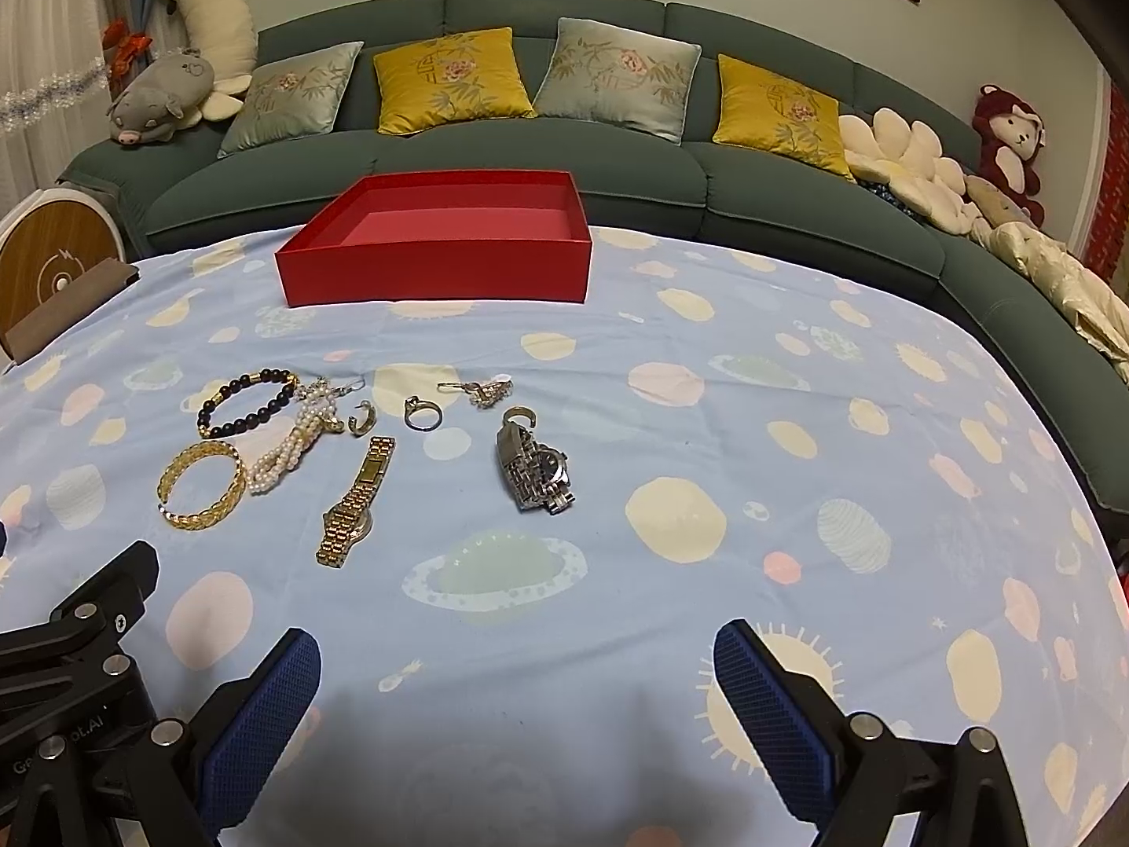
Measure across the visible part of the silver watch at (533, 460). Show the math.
Real size ≈ 2.7 cm
Edge pixels: (504, 474), (556, 450)
Size in pixels = √((556 − 504)² + (474 − 450)²) = 57 px
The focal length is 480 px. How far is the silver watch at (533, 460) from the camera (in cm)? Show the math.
Depth = focal length × real size ÷ size in pixels = 480 × 2.7 ÷ 57 = 22.7 cm
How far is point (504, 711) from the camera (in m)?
0.157
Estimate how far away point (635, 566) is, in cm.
19.7
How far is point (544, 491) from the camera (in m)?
0.214
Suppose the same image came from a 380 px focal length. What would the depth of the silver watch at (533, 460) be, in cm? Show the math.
Depth = focal length × real size ÷ size in pixels = 380 × 2.7 ÷ 57 = 18.0 cm
